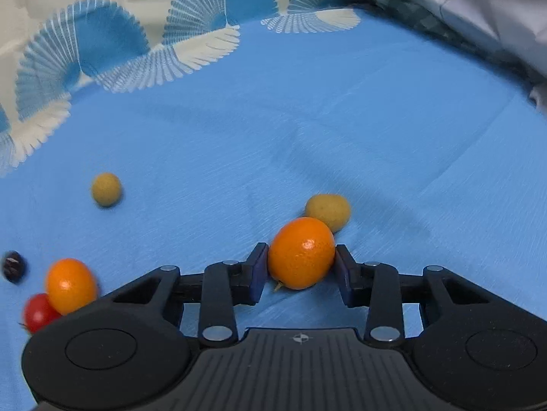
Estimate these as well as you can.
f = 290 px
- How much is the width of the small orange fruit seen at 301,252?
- roughly 29 mm
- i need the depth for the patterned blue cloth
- roughly 211 mm
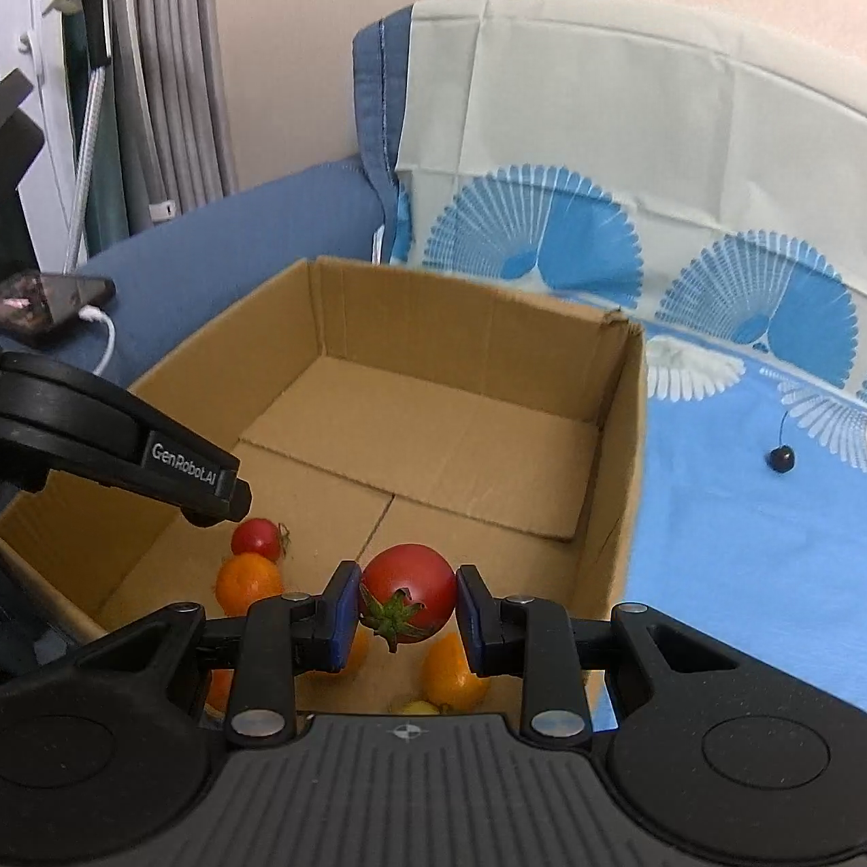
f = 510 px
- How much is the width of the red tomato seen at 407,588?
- roughly 27 mm
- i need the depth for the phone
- roughly 292 mm
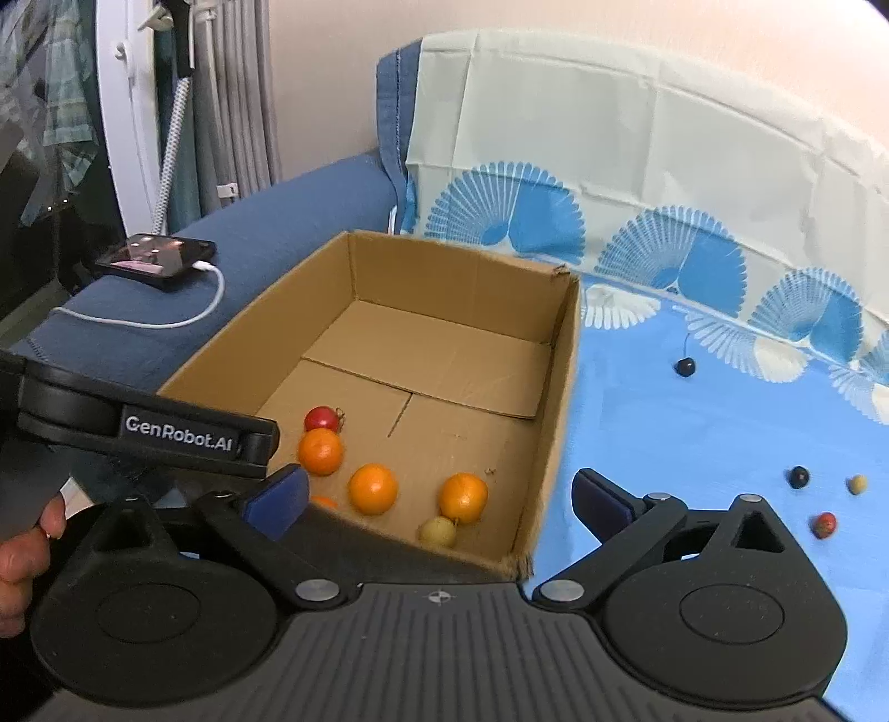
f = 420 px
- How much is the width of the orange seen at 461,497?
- roughly 36 mm
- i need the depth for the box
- roughly 473 mm
